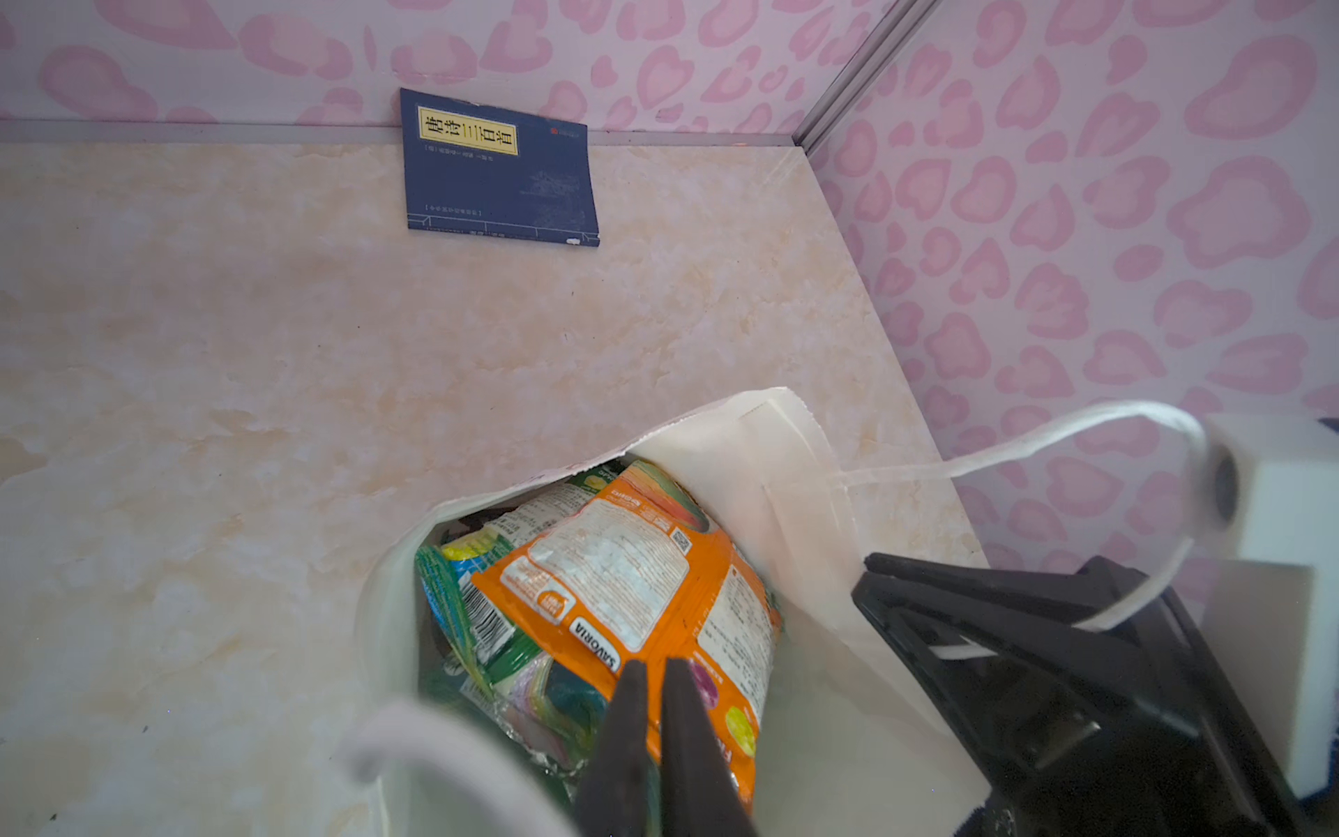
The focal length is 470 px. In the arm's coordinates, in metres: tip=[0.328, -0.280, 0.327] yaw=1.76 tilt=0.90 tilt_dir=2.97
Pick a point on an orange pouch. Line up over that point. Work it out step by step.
Orange pouch: pixel (634, 582)
Spot straight below the gripper: (542, 651)
Offset right in the picture ≈ 0.039 m
Offset up in the picture ≈ 0.024 m
Picture right, in the arm's axes = (cos(yaw), sin(yaw)) = (cos(1.76), sin(1.76)) = (-0.188, 0.982)
Picture up, in the arm's axes = (-sin(yaw), cos(yaw)) = (-0.982, -0.188)
Move = offset right × picture right + offset up × picture up = 0.039 × (-0.188, 0.982) + 0.024 × (-0.982, -0.188) = (-0.031, 0.034) m
Target = tip + move = (0.328, -0.280) + (-0.031, 0.034) = (0.297, -0.246) m
Length of the move = √((-0.031)² + 0.034²) = 0.046 m
Lined up before moving (within 0.02 m)? 0.046 ≥ 0.02, so no
